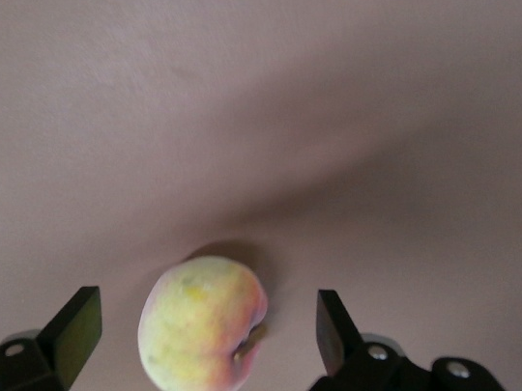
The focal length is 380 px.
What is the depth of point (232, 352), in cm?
21.4
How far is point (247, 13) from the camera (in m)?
0.220
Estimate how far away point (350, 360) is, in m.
0.101
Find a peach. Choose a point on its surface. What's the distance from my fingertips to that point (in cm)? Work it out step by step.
Where the fingertips would meet: pixel (211, 296), depth ≈ 16.4 cm
Peach: pixel (200, 323), depth ≈ 20.4 cm
Ahead = object depth - fingertip depth = 20.4 - 16.4 = 4.0 cm
Right of the fingertips ≈ -0.9 cm
Down from the fingertips ≈ 2.9 cm
Distance = √(ahead² + right² + down²) = √(4.0² + (-0.9)² + 2.9²) = 5.0 cm
